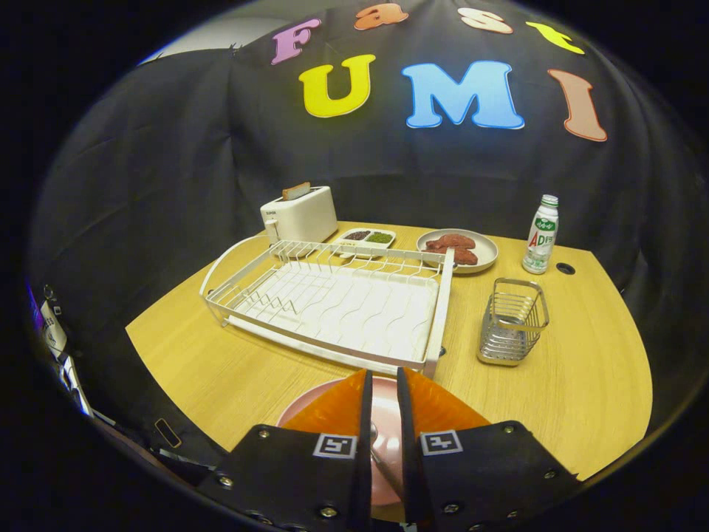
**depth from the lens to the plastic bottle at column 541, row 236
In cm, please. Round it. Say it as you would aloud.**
Thirty-eight centimetres

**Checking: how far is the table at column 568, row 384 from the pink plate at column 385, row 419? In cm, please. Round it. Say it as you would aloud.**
Twenty-five centimetres

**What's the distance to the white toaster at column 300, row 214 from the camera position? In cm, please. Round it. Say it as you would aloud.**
Fifty-eight centimetres

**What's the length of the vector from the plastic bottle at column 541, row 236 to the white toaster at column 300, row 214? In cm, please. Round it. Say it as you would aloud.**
Fifty-five centimetres

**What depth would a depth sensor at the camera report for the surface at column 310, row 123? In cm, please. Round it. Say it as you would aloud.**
Seventy-one centimetres

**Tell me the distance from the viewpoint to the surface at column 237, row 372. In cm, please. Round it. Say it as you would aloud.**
Thirty-one centimetres

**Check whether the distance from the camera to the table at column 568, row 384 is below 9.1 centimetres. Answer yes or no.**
No

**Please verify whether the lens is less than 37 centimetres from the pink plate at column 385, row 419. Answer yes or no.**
Yes

